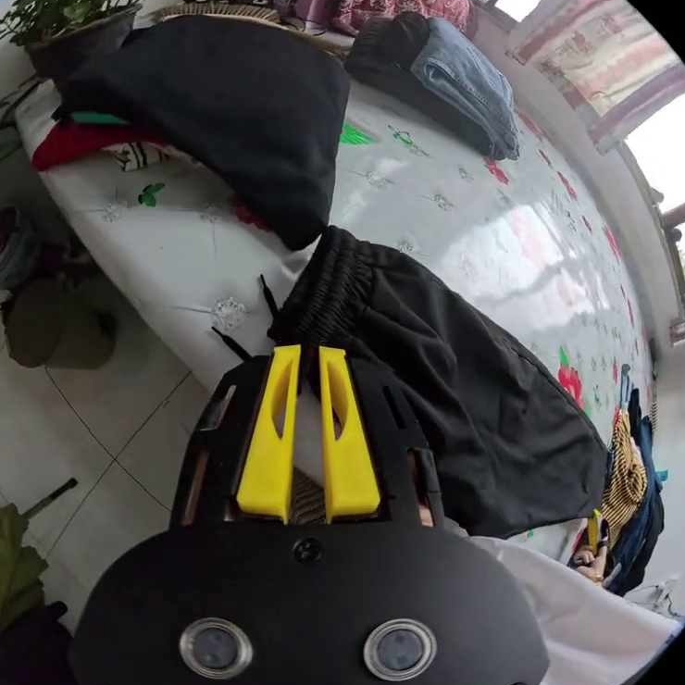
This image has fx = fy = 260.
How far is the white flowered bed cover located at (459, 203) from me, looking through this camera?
It's about 31.0cm away.
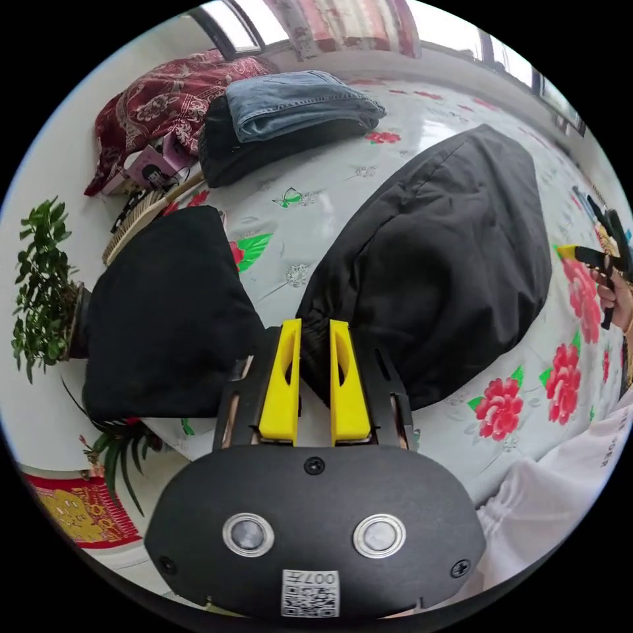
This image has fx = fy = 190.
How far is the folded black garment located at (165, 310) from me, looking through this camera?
It's about 14.1cm away.
